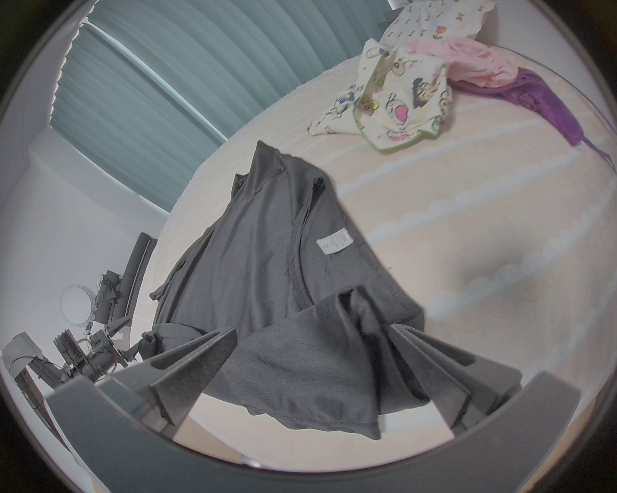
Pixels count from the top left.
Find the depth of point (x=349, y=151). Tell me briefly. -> Roughly 8.9 inches from the viewpoint.
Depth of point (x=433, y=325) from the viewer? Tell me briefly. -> 3.8 inches, roughly.
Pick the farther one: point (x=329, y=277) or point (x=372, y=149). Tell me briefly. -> The more distant is point (x=372, y=149).
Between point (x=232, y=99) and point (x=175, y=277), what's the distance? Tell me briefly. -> About 58.6 inches apart.
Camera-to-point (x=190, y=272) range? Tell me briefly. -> About 13.0 inches.
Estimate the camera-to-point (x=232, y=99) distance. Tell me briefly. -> Depth: 40.8 inches.
